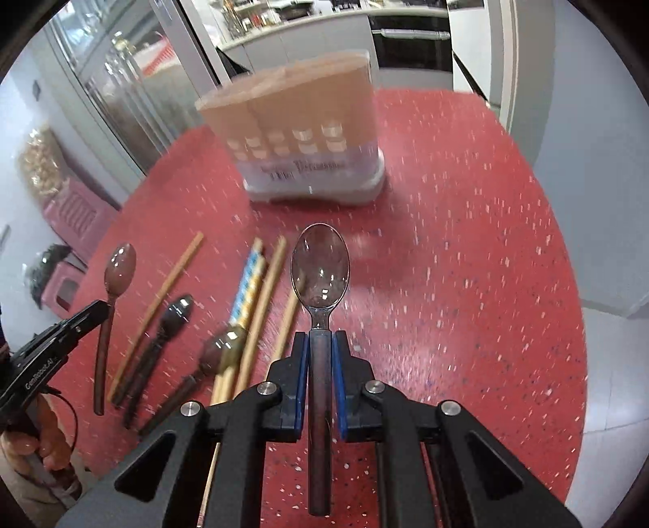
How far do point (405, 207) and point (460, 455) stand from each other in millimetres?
218

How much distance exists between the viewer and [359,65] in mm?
146

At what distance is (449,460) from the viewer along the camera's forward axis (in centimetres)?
4.6

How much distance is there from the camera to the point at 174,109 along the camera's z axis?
60.1 centimetres

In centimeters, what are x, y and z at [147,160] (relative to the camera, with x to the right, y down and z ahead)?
(-75.5, -52.2, 82.8)

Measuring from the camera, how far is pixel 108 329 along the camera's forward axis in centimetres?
17.2

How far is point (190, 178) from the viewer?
1.282ft

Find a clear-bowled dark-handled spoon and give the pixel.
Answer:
[320,267]

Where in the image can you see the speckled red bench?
(446, 284)

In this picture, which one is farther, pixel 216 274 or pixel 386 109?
pixel 386 109

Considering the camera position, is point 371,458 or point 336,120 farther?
point 336,120

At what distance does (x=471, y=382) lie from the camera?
137mm

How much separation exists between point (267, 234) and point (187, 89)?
77.6cm

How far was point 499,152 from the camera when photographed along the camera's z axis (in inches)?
9.11

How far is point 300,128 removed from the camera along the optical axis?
0.18m

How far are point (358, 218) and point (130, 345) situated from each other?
11.88 inches

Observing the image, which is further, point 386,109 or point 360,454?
point 386,109

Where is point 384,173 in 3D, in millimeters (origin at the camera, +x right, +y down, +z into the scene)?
(74, -114, 251)

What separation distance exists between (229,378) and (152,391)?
0.344 feet
